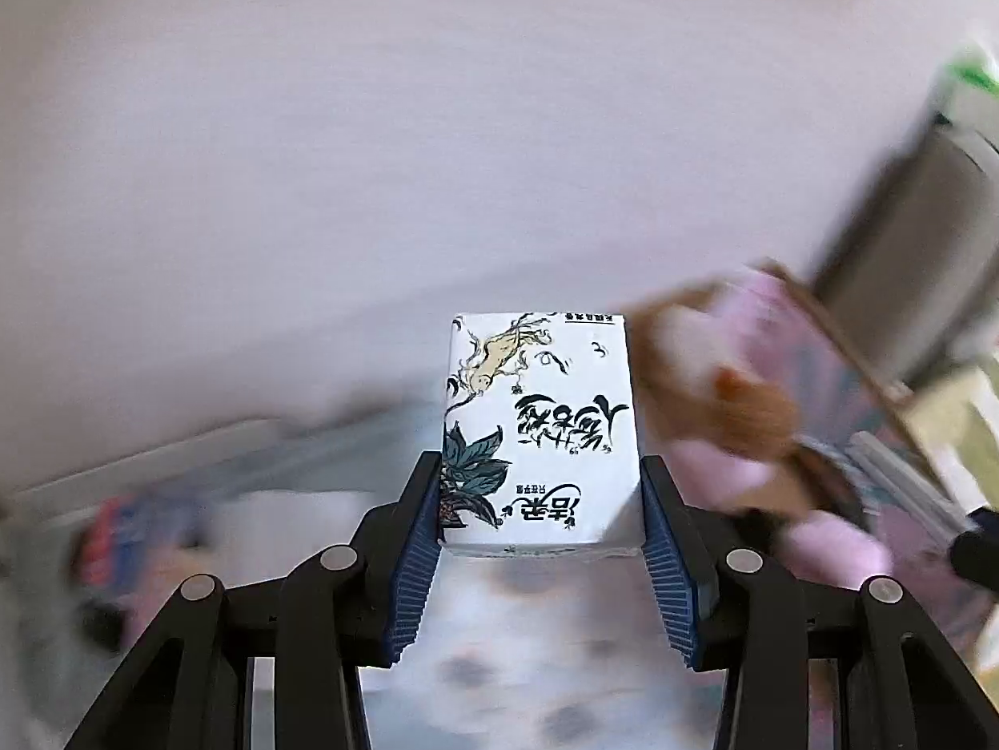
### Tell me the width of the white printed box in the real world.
1.8 inches

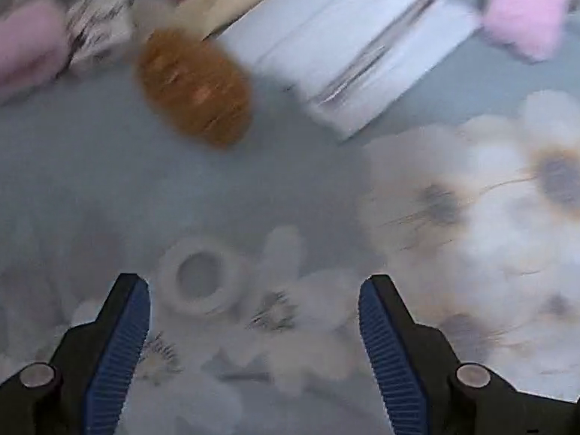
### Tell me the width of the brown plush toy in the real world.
1.7 inches

